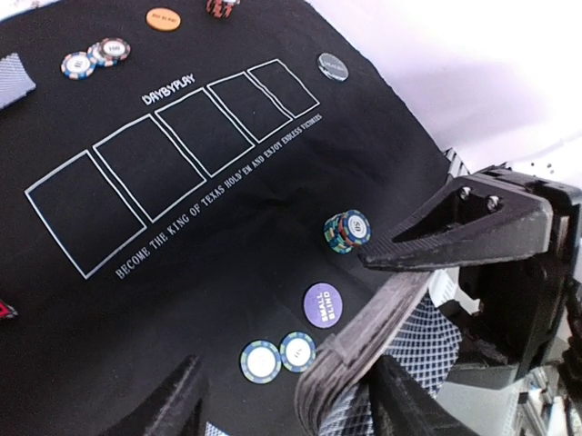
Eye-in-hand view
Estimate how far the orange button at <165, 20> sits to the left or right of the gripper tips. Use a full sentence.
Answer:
Seen from the wrist camera, the orange button at <165, 20> is offset from the fingertips by 17 centimetres to the left.
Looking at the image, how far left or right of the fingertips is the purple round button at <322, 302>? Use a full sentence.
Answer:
Relative to the jaws, the side-to-side position of the purple round button at <322, 302> is 3 centimetres to the right.
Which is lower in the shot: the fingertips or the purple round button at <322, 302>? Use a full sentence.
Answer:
The fingertips are lower in the shot.
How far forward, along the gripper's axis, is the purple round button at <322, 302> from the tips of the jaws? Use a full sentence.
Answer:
Ignoring sideways offset, the purple round button at <322, 302> is ahead of the fingertips along the gripper's pointing direction by 18 centimetres.
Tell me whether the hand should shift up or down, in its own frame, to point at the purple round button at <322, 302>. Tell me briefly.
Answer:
You'd move down.
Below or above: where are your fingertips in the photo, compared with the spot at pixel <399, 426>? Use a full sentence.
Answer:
In the photo, the fingertips are above the spot at pixel <399, 426>.
